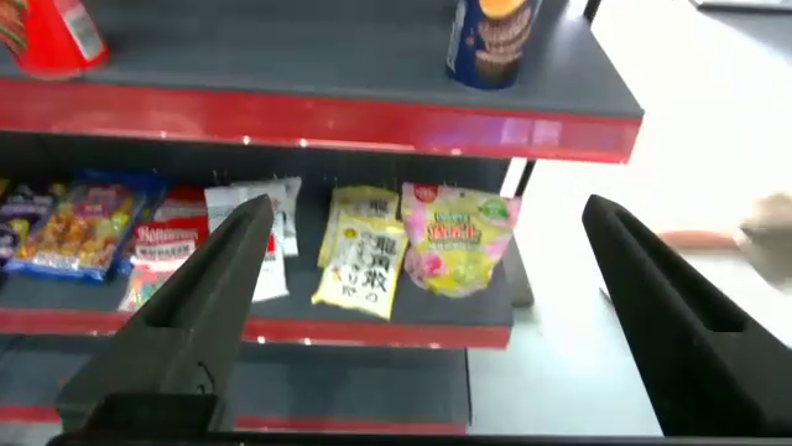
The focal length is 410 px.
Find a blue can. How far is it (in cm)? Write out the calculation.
Location: (490, 30)
Opposite edges: (451, 31), (524, 47)
Size in pixels = sqrt((524 - 451)^2 + (47 - 31)^2) = 75 px
Real size ≈ 5.9 cm
Depth = focal length * real size / size in pixels = 410 * 5.9 / 75 = 32.3 cm
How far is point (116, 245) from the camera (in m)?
0.708
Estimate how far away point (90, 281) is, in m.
0.686
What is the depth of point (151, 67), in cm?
35.0
